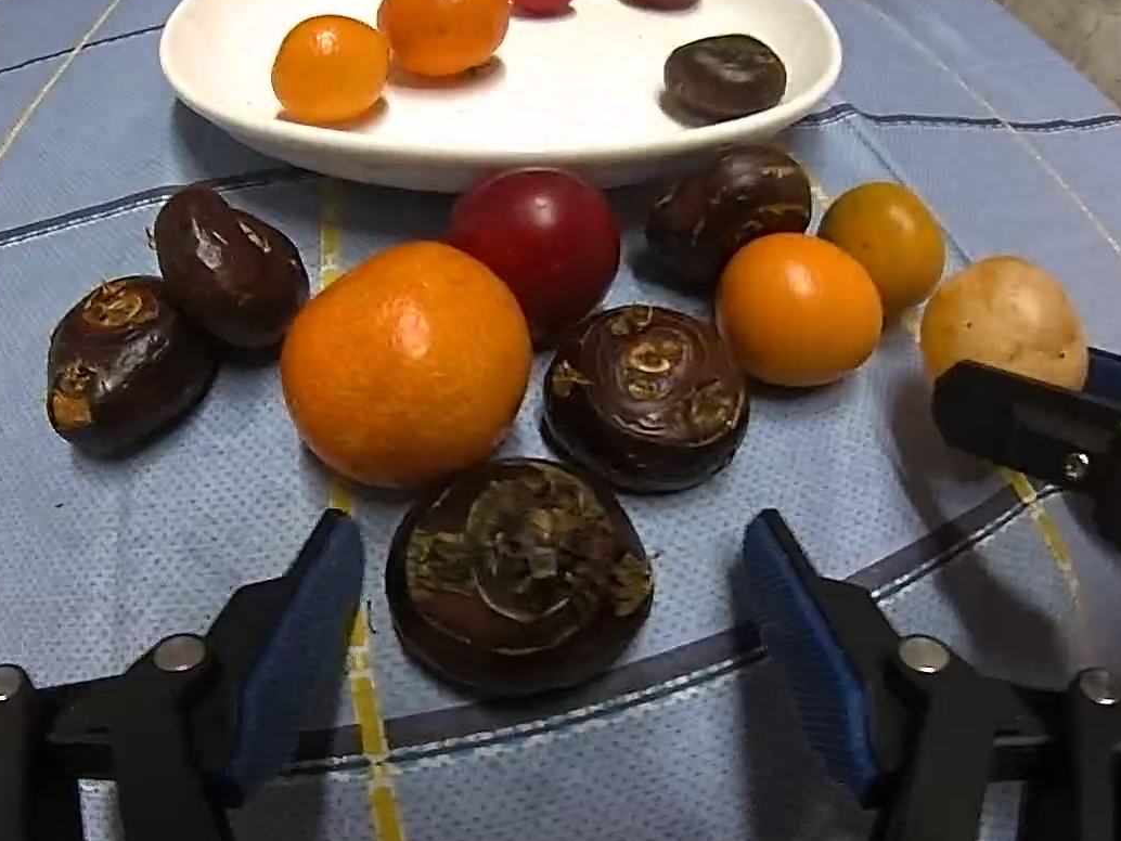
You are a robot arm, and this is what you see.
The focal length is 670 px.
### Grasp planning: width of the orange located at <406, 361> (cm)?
4.4 centimetres

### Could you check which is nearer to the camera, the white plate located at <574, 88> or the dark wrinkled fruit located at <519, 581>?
the dark wrinkled fruit

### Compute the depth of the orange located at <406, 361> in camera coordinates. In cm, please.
10.5 centimetres

